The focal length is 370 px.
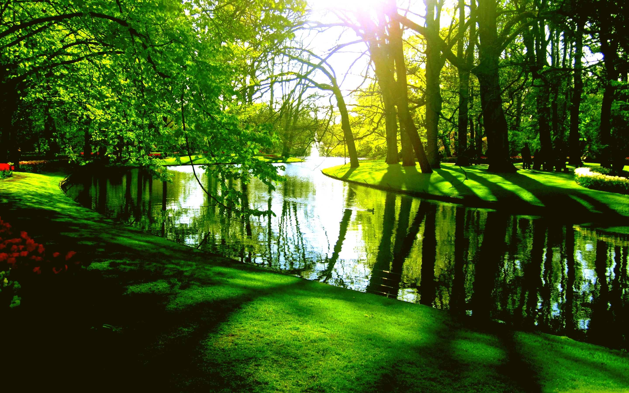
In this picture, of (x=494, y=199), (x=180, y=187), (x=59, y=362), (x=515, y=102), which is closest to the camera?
(x=59, y=362)

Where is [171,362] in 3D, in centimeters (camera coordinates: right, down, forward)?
(-135, 156, 349)

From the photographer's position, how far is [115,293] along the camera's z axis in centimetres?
513

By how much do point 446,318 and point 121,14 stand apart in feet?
24.3

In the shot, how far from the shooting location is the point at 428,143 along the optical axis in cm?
2709

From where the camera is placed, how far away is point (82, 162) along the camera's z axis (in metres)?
19.8

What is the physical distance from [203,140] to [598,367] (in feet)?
22.7

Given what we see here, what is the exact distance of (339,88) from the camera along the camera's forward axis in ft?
63.2

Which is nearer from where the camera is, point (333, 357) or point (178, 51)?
point (333, 357)

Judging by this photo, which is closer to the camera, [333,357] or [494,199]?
[333,357]

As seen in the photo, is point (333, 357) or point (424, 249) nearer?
point (333, 357)

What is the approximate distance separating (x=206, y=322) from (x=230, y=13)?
11431 millimetres

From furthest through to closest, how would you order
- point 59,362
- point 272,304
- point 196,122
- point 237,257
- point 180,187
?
point 180,187 → point 237,257 → point 196,122 → point 272,304 → point 59,362

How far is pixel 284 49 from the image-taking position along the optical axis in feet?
55.2

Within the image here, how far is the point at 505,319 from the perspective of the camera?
537 centimetres

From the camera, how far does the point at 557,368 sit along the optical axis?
151 inches

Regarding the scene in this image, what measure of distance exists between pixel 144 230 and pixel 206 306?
22.4 feet

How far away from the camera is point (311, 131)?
19953 millimetres

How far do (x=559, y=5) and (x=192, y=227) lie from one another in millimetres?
17751

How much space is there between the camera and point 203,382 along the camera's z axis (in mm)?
3191

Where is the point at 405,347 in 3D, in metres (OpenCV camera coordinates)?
(1.00, 1.67, 4.09)

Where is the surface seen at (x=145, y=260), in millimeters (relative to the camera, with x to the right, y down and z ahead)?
(-3171, 1196, 6953)

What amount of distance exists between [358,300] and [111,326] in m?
3.31
